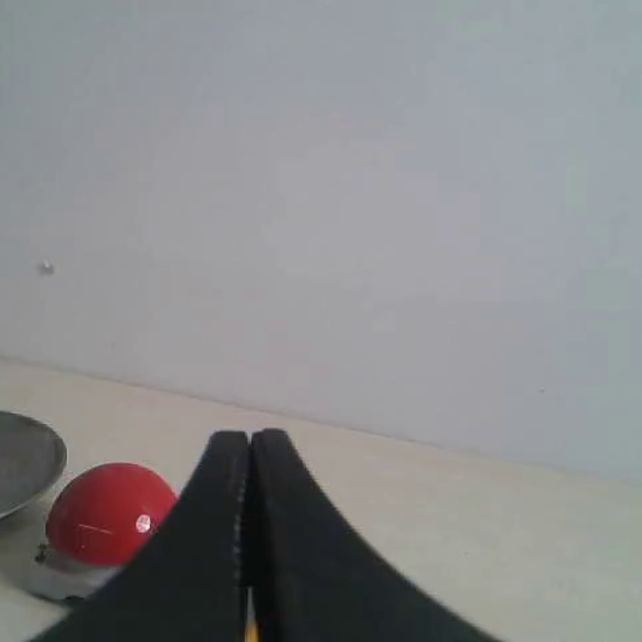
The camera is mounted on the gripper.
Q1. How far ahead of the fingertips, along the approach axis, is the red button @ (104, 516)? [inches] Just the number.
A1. 9.9

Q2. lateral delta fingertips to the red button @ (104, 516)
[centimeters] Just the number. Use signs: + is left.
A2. 8.8

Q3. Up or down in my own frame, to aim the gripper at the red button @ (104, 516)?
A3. down

